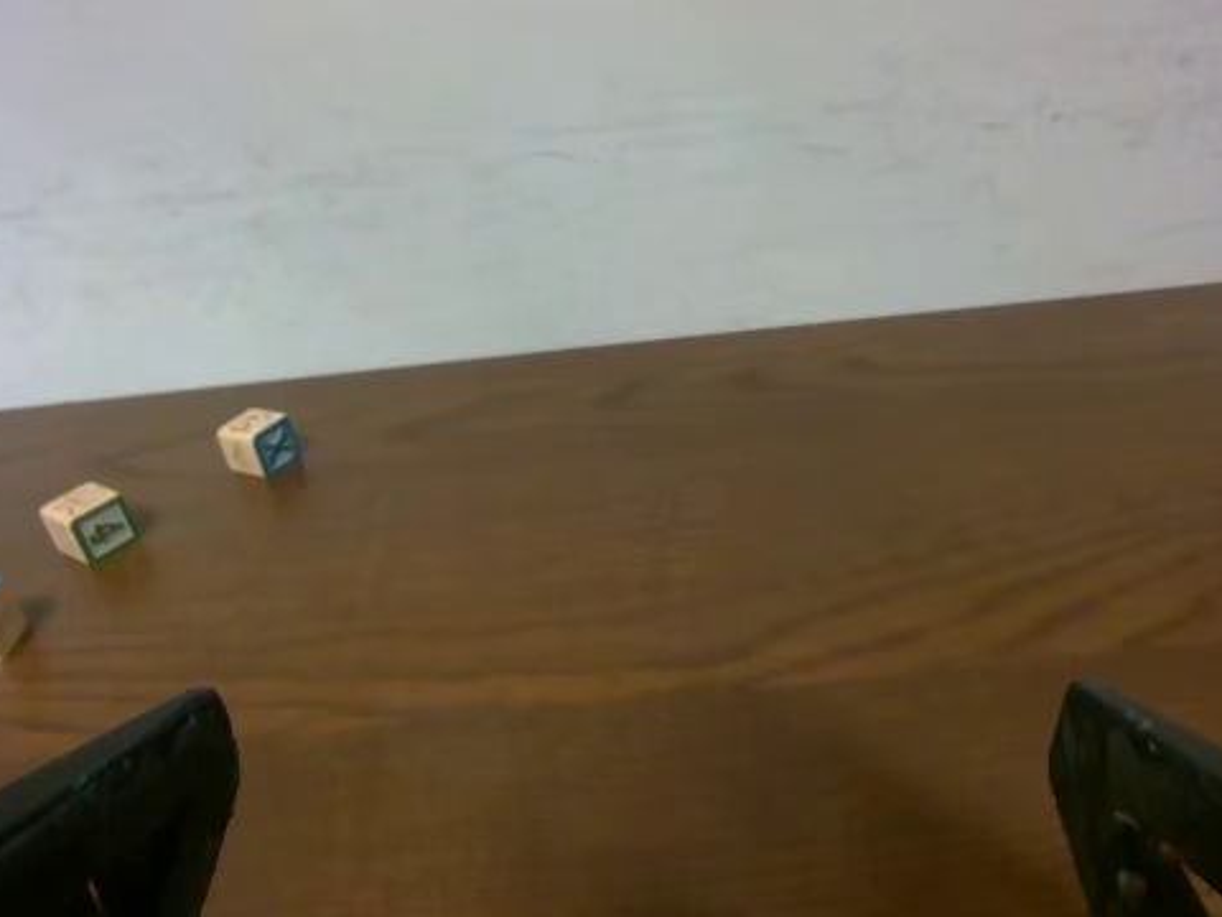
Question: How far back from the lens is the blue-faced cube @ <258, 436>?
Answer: 48.4 centimeters

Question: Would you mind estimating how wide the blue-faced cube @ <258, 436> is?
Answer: 4.2 centimeters

